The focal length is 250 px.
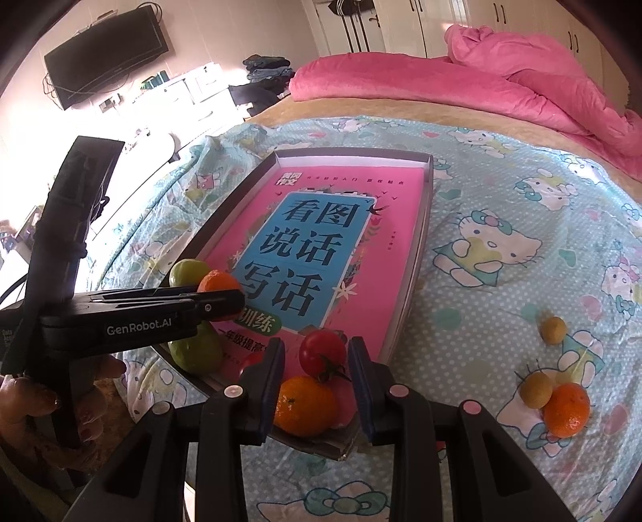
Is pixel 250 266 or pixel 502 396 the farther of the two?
pixel 250 266

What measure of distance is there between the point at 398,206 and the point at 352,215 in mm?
49

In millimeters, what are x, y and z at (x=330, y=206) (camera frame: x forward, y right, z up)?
(263, 14, 82)

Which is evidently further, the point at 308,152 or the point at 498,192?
the point at 308,152

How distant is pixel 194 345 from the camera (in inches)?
6.21

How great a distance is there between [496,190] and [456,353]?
22.0 cm

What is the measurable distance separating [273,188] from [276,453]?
301mm

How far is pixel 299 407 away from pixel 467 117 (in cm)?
57.7

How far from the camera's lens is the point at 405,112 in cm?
40.9

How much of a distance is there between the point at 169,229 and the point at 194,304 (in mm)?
300

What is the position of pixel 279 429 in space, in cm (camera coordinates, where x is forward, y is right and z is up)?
(12.6, -2.3, -8.8)

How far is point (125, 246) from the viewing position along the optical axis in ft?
1.234

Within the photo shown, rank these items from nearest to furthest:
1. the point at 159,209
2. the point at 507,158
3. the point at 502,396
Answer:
the point at 502,396 → the point at 507,158 → the point at 159,209

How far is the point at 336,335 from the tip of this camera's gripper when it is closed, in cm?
2.7

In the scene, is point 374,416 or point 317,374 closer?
point 374,416

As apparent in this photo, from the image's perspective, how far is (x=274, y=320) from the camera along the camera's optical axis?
196mm

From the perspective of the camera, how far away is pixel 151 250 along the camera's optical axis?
0.315m

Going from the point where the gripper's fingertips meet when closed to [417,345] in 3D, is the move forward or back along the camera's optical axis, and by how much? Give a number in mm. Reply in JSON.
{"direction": "forward", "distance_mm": 33}

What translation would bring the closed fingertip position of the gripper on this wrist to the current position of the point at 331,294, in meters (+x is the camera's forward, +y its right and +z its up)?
(0.068, 0.010, 0.026)

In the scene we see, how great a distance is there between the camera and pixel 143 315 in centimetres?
8.9

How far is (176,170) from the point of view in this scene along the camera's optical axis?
507 mm

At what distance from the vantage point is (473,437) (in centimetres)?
5.1

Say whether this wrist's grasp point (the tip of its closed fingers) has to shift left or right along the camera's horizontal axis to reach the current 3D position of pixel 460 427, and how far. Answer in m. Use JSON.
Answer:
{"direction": "right", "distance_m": 0.045}

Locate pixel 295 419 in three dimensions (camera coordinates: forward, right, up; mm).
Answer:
(120, -12, -76)

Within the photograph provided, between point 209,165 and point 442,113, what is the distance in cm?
50.4

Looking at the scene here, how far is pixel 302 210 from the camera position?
0.888ft

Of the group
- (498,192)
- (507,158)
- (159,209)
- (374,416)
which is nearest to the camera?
(374,416)
